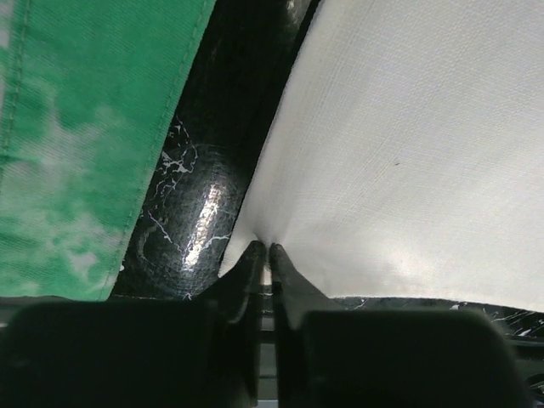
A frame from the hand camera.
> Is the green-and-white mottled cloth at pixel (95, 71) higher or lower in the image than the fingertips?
higher
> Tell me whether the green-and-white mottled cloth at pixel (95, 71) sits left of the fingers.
yep
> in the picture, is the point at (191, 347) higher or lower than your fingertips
lower
